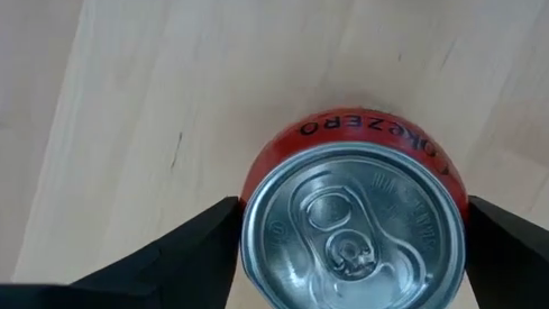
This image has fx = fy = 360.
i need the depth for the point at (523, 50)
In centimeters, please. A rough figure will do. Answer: 18 centimeters
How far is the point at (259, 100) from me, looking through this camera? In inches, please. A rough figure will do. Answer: 8 inches
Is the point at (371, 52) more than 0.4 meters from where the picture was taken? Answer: No
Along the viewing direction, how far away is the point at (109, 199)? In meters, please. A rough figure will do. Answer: 0.22 meters
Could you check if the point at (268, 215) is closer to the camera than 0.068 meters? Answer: No
